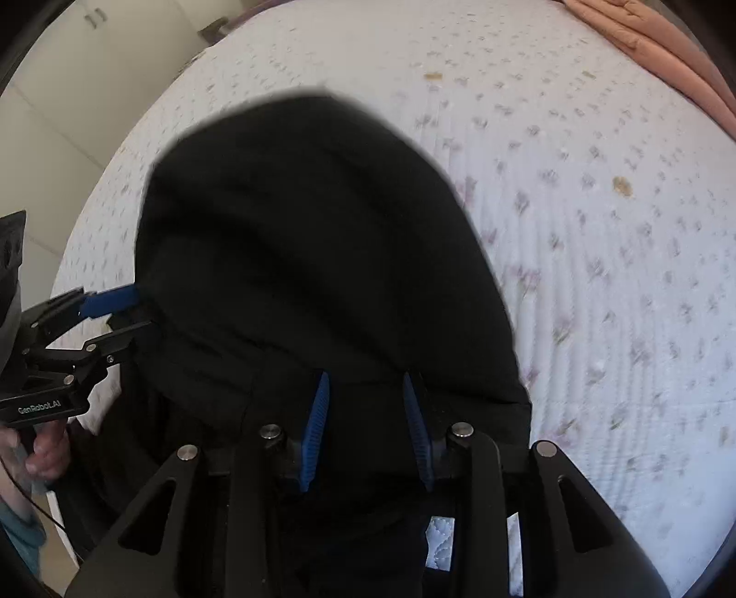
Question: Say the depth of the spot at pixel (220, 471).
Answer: 0.061 m

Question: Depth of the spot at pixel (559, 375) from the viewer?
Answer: 0.114 m

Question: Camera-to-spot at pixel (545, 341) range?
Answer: 0.120 m

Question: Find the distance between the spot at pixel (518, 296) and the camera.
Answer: 0.130 m

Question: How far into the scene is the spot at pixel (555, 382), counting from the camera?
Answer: 0.113 m

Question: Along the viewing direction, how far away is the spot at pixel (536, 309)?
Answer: 0.126 m

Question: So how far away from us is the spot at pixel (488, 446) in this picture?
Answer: 0.065 m

